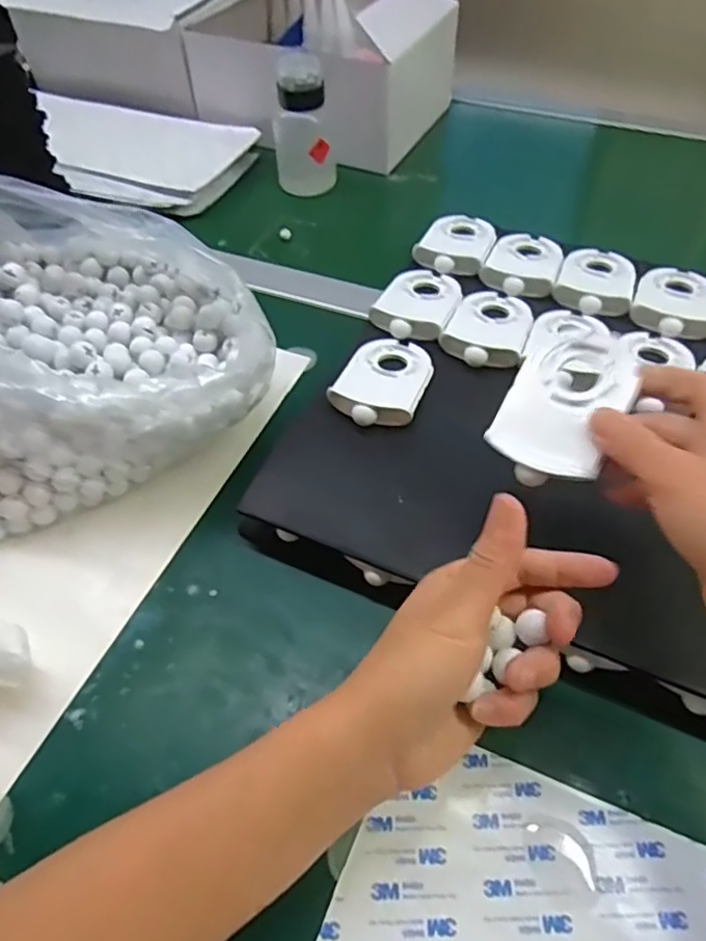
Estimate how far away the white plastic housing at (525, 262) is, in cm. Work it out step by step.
Opposite edges: (480, 268), (560, 268)
Real span ≈ 6.5 cm
Apparent span = 560 − 480 = 80 px
Focal length ≈ 650 px
Depth = focal length × real span ÷ apparent span = 650 × 6.5 ÷ 80 = 52.8 cm
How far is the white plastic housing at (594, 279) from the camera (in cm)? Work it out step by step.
Opposite edges: (554, 283), (635, 283)
Real span ≈ 6.4 cm
Apparent span = 635 − 554 = 81 px
Depth = focal length × real span ÷ apparent span = 650 × 6.4 ÷ 81 = 51.4 cm
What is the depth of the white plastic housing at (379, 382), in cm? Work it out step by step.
Opposite edges: (328, 387), (427, 387)
Real span ≈ 6.8 cm
Apparent span = 427 − 328 = 99 px
Depth = focal length × real span ÷ apparent span = 650 × 6.8 ÷ 99 = 44.6 cm
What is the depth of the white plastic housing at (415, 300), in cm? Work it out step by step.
Opposite edges: (434, 272), (395, 337)
Real span ≈ 5.8 cm
Apparent span = √((434 − 395)² + (337 − 272)²) = 76 px
Depth = focal length × real span ÷ apparent span = 650 × 5.8 ÷ 76 = 49.6 cm
